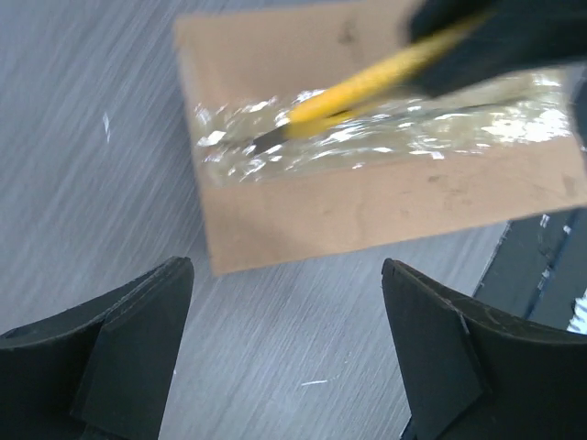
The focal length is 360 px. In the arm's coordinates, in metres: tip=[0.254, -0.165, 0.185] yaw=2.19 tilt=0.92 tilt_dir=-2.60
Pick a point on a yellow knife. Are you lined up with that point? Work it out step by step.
Yellow knife: at (351, 98)
Spot straight below the gripper: (274, 255)
Offset right in the picture ≈ 0.019 m
Offset up in the picture ≈ 0.059 m
Picture right, in the arm's axes = (cos(yaw), sin(yaw)) = (cos(2.19), sin(2.19)) = (-0.580, 0.814)
Picture up, in the arm's axes = (-sin(yaw), cos(yaw)) = (-0.814, -0.580)
Move = offset right × picture right + offset up × picture up = 0.019 × (-0.580, 0.814) + 0.059 × (-0.814, -0.580) = (-0.059, -0.019) m
New position = tip + move = (0.254, -0.165) + (-0.059, -0.019) = (0.195, -0.184) m
Length of the move = √((-0.059)² + (-0.019)²) = 0.062 m
Lined up (within 0.02 m)? 0.062 ≥ 0.02, so no
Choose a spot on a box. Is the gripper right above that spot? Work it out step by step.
Box: at (239, 57)
Spot straight below the gripper: (274, 255)
Offset right in the picture ≈ -0.022 m
Offset up in the picture ≈ 0.124 m
Picture right, in the arm's axes = (cos(yaw), sin(yaw)) = (cos(2.19), sin(2.19)) = (-0.580, 0.814)
Picture up, in the arm's axes = (-sin(yaw), cos(yaw)) = (-0.814, -0.580)
Move = offset right × picture right + offset up × picture up = -0.022 × (-0.580, 0.814) + 0.124 × (-0.814, -0.580) = (-0.088, -0.090) m
New position = tip + move = (0.254, -0.165) + (-0.088, -0.090) = (0.166, -0.255) m
Length of the move = √((-0.088)² + (-0.090)²) = 0.126 m
Lined up (within 0.02 m)? 0.126 ≥ 0.02, so no
